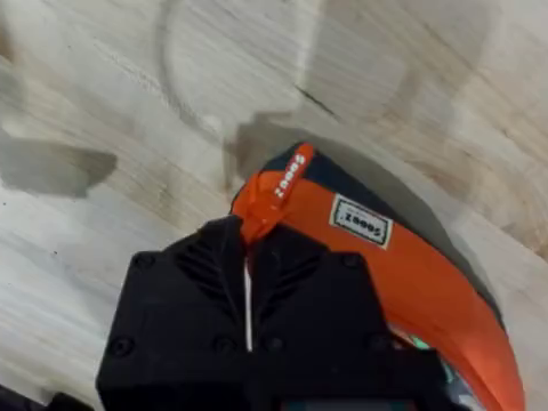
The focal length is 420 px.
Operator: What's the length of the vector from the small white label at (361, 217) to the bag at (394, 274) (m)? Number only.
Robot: 0.034
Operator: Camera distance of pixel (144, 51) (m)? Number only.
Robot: 0.243
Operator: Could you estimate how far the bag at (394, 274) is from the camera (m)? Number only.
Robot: 0.222
